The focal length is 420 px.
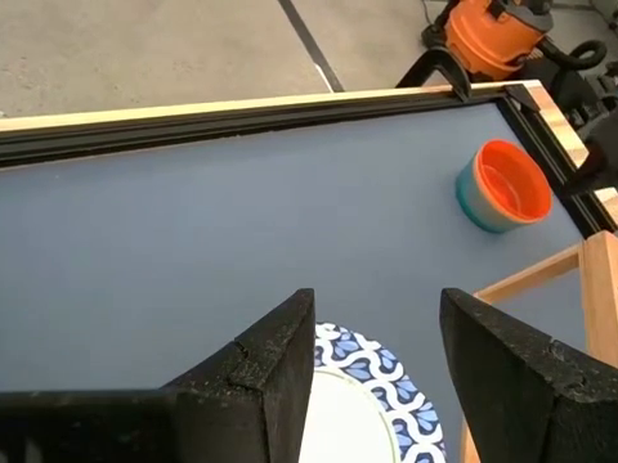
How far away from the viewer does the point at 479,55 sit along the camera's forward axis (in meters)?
2.23

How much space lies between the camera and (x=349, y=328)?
0.40 meters

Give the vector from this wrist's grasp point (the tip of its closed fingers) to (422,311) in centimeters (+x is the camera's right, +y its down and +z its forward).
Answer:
(10.4, 6.6, 32.9)

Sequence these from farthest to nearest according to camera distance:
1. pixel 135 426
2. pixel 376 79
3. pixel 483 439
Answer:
1. pixel 376 79
2. pixel 483 439
3. pixel 135 426

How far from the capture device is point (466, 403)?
0.09 meters

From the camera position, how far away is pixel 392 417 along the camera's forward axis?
12.51 inches

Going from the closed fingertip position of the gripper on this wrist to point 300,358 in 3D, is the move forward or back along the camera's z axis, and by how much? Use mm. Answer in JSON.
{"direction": "back", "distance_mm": 27}

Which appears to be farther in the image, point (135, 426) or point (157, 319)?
point (157, 319)

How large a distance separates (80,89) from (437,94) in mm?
1241

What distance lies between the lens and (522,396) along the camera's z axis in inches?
2.57

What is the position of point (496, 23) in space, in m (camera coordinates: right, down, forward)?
(0.989, -1.098, 2.125)

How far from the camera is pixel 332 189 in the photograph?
1.534 feet

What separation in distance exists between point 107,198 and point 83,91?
124.4 cm

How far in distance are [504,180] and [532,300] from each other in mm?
164

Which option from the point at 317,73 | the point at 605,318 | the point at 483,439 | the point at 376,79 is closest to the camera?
the point at 483,439

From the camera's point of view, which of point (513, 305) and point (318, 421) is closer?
point (318, 421)

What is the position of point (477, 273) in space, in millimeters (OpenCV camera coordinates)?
(205, 51, 493)

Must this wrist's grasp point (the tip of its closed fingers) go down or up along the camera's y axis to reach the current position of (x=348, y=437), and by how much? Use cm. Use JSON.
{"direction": "down", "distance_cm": 14.3}

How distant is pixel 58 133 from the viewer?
0.37 m

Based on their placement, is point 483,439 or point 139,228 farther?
point 139,228

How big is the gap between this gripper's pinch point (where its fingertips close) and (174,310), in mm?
273

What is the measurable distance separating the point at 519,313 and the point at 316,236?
10.79 inches

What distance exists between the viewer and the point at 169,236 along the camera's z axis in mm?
372

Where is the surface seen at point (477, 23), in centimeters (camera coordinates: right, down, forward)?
(91.3, -112.9, 219.5)

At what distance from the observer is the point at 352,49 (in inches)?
83.27

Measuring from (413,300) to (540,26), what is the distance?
89.76 inches

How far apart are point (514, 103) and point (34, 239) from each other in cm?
70.5
